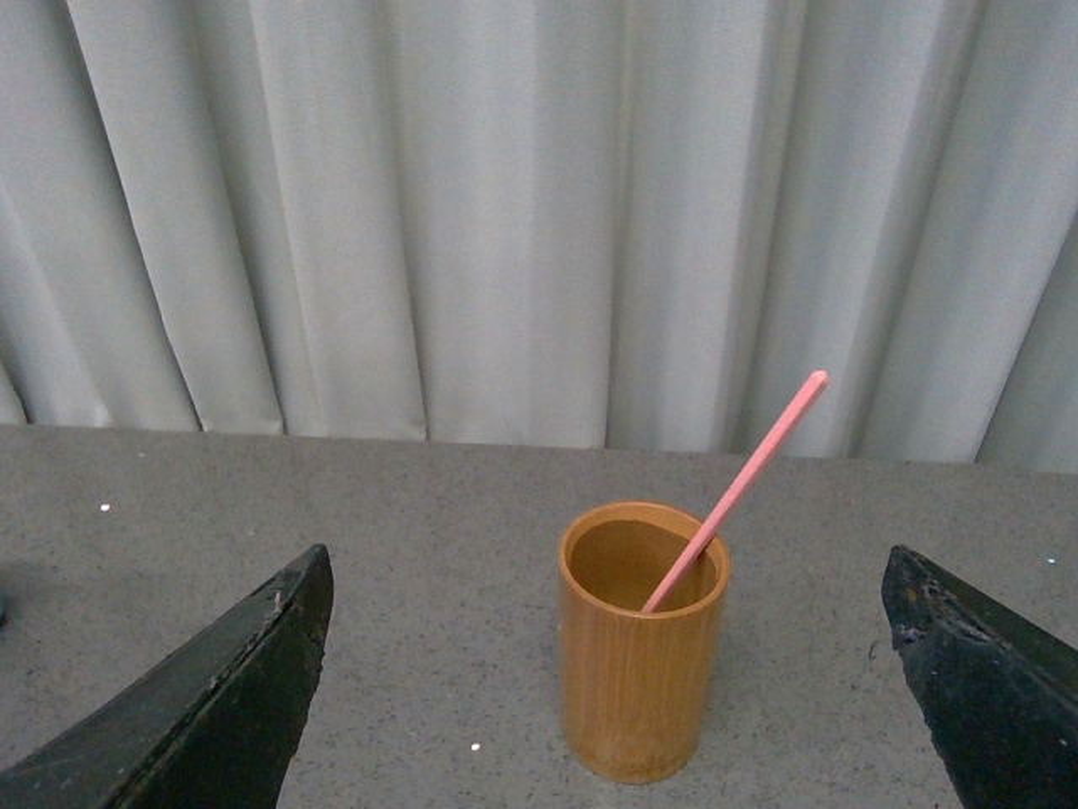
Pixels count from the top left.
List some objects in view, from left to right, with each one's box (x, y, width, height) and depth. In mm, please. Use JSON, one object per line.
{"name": "white curtain", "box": [0, 0, 1078, 472], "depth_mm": 533}
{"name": "brown cup", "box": [559, 502, 172, 282], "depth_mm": 316}
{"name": "pink stick", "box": [642, 371, 187, 242], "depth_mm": 294}

